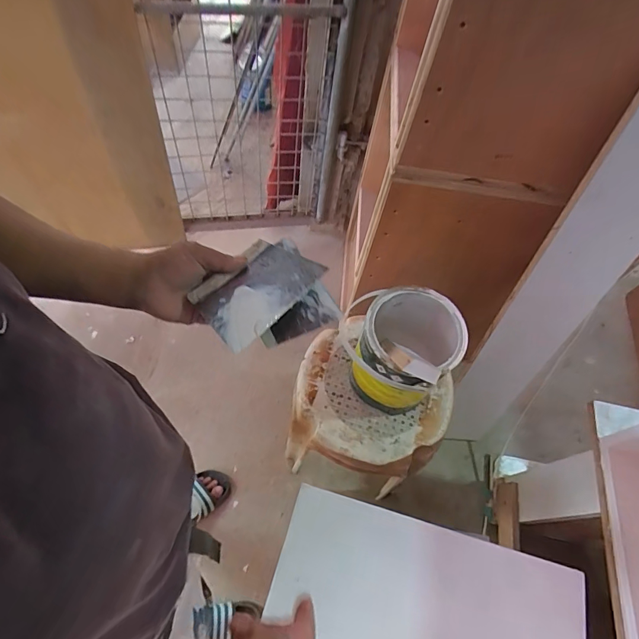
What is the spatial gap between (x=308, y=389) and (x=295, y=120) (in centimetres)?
75.4

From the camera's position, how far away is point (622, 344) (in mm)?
1332

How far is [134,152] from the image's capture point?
1.104 m

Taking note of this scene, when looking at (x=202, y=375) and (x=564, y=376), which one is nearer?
(x=202, y=375)

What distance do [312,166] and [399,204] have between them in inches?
22.92

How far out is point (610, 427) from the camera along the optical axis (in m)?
0.769

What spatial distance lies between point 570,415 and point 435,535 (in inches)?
36.85

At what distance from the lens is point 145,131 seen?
108.0 centimetres

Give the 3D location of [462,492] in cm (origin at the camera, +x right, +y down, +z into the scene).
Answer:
(39.2, 47.3, 115.4)

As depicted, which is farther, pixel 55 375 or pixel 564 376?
pixel 564 376

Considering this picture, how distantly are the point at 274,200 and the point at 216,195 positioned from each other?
190mm

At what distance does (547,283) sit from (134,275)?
30.10 inches

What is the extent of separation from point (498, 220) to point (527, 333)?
32.9 cm

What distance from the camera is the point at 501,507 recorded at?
1096 mm

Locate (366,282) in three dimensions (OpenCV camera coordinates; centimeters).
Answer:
(11.5, -9.1, 103.1)

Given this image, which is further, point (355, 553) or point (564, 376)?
point (564, 376)

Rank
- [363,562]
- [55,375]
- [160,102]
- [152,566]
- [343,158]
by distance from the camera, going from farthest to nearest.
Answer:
[343,158], [160,102], [363,562], [152,566], [55,375]

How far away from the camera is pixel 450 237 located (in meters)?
0.861

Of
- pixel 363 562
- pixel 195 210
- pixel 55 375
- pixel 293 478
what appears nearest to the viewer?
pixel 55 375

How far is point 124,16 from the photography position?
2.837 ft

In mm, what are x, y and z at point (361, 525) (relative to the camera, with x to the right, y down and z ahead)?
(46, 225, 460)

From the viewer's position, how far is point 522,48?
42.9 cm

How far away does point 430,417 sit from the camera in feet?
2.681
